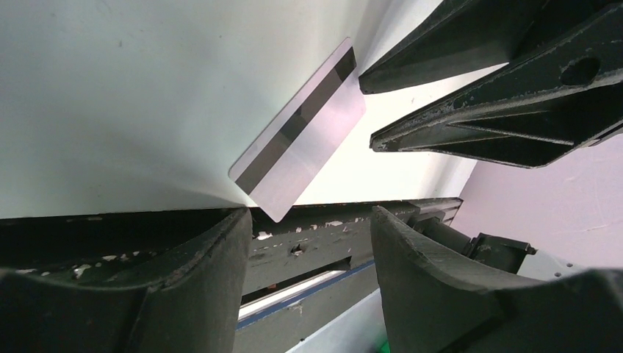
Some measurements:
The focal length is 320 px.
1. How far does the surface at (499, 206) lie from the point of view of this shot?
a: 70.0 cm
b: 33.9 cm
a
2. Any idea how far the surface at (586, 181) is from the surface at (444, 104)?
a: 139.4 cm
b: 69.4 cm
b
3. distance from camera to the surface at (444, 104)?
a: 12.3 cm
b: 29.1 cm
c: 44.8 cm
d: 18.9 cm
a
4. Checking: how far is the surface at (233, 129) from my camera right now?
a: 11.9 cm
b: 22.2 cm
a
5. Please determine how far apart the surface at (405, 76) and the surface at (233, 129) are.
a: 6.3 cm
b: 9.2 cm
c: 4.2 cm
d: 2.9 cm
b
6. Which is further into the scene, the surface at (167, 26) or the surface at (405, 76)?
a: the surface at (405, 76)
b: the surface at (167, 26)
a
